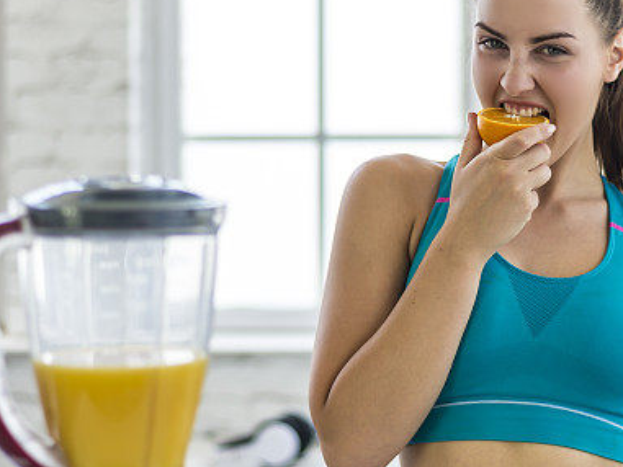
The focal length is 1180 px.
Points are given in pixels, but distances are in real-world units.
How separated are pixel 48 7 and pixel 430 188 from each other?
175cm

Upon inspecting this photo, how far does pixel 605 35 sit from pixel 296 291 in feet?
5.90

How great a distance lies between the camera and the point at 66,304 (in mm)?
854

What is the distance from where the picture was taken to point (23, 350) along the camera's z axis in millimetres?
2885

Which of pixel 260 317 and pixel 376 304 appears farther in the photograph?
pixel 260 317

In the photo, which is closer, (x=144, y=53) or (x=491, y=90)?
(x=491, y=90)

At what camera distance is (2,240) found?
0.81m

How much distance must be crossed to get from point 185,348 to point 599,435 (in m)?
0.65

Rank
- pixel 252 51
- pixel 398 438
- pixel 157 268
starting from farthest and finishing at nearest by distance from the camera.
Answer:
1. pixel 252 51
2. pixel 398 438
3. pixel 157 268

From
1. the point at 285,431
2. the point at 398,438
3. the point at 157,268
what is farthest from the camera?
the point at 285,431

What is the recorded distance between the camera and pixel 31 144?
294cm

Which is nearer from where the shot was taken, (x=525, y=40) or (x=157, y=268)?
(x=157, y=268)

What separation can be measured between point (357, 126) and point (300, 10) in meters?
0.34

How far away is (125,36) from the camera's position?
9.51 ft

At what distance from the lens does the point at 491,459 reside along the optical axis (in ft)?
4.33

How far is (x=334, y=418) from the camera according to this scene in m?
1.27

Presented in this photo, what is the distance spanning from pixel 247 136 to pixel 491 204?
198cm

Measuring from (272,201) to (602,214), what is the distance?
1.72m

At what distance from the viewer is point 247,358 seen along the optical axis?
2.93 meters

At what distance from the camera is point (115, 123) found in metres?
2.91

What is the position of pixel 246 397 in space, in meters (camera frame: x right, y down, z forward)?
(-0.16, 0.40, 2.93)

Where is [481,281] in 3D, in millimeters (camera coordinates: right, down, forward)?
(198, 56, 1371)

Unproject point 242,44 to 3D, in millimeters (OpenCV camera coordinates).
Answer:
(-178, -493, 3109)
